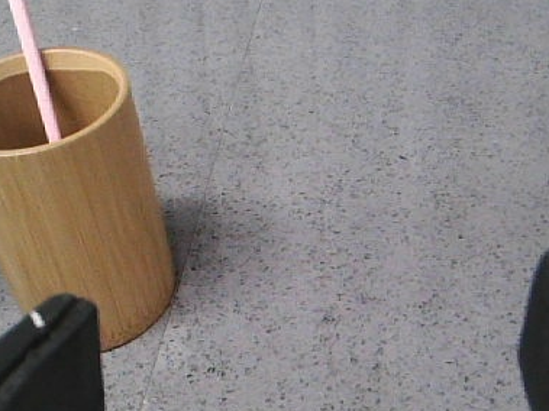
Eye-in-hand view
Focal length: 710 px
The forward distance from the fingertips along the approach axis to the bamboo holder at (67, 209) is seventeen centimetres.
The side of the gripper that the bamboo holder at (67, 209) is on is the left.
